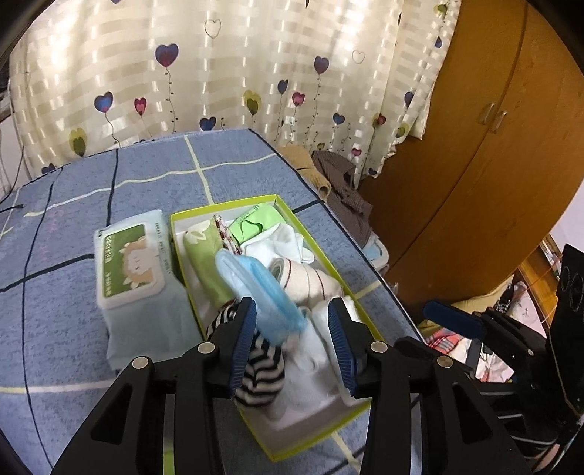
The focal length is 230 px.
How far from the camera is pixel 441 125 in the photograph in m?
0.658

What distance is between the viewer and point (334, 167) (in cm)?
84.9

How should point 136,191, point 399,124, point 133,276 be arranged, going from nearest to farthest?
point 133,276
point 136,191
point 399,124

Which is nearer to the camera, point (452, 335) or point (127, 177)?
point (127, 177)

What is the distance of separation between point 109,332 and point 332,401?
0.690 feet

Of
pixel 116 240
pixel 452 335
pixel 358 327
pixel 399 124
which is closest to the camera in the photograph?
pixel 358 327

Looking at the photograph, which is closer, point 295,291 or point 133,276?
point 133,276

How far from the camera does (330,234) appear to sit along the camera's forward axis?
32.7 centimetres

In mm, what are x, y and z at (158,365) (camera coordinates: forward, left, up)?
(65, 51, -48)

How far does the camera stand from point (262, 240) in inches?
9.47

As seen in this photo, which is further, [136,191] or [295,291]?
[136,191]

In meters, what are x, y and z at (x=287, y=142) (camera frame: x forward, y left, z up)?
(0.742, 0.014, 0.330)

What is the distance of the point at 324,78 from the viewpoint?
62.0 cm

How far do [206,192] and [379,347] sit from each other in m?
0.332

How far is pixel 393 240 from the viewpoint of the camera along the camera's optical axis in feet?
3.325

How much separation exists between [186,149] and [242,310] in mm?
431

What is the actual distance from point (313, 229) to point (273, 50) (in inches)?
18.78

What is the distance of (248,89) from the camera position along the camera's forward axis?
1.714 feet

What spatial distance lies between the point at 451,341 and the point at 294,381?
0.743 meters

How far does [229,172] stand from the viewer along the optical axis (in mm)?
386

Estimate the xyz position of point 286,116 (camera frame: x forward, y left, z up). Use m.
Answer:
(0.643, 0.018, 0.380)

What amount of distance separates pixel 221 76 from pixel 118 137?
0.292 meters

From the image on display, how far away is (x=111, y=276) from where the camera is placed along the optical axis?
14.2 centimetres
